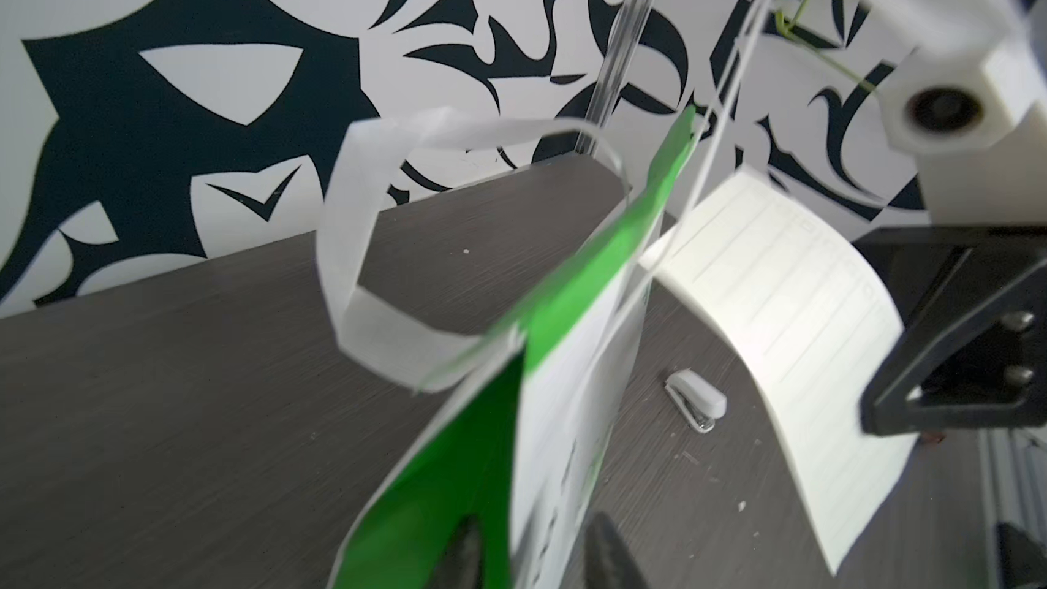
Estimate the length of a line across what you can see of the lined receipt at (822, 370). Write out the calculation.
Real size ≈ 13.0 cm
Edges: (715, 189), (892, 488)
Apparent size = √((892 - 715)² + (488 - 189)²) = 347 px
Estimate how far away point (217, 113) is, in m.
0.353
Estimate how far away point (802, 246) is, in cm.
13.9
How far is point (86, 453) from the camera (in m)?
0.269
